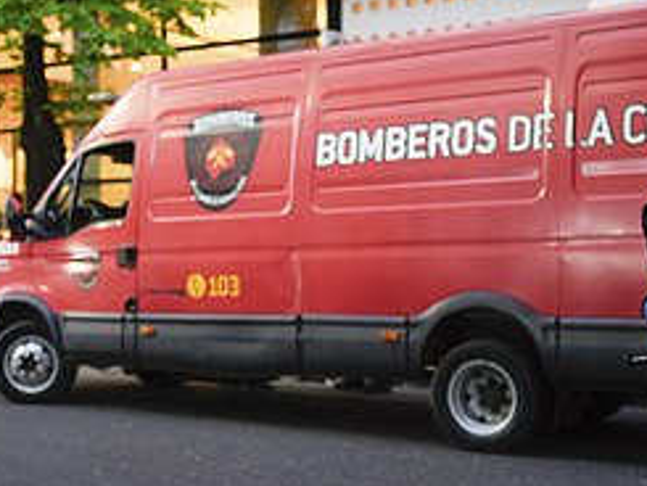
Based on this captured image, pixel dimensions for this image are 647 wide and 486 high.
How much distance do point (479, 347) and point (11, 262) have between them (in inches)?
168

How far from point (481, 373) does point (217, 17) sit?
12.2 meters

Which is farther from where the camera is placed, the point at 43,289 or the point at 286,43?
the point at 286,43

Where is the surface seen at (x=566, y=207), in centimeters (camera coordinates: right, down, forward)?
(149, -22, 771)

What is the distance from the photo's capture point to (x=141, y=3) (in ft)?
50.1

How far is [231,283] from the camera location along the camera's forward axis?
912 centimetres

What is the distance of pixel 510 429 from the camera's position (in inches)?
308

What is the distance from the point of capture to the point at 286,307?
888cm

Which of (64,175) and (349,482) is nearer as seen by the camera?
(349,482)

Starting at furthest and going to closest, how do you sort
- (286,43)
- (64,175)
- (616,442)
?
(286,43), (64,175), (616,442)

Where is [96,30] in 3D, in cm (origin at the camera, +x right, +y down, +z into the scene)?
(-262, -245, 1429)

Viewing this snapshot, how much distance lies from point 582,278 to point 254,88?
287cm

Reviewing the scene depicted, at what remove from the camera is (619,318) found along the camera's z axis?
7.51m

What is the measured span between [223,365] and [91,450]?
1462mm

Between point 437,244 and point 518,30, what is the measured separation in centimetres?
147

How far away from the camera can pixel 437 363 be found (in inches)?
326

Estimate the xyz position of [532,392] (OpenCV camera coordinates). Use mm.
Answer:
(1287, 922, 7766)

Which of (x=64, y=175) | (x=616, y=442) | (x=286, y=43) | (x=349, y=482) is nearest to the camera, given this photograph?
(x=349, y=482)

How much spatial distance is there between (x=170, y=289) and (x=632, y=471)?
3755 millimetres

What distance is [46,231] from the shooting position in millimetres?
10127

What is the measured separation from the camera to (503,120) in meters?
7.97

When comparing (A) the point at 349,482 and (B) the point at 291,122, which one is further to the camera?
(B) the point at 291,122

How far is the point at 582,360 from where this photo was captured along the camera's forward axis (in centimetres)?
758
